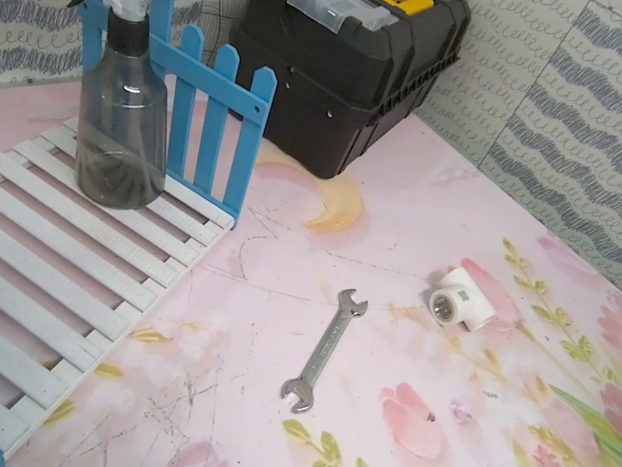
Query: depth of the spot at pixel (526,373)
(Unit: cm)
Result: The camera is 49.3 centimetres from the spot at pixel (526,373).
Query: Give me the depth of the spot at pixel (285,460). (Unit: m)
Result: Looks like 0.343 metres.
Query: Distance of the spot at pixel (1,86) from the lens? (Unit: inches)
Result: 21.1 inches.
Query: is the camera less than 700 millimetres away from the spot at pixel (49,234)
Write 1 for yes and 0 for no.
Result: 1
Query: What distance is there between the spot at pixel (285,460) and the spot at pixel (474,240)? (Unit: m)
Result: approx 0.409 metres
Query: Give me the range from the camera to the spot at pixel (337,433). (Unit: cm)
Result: Roughly 37.2 centimetres from the viewpoint.
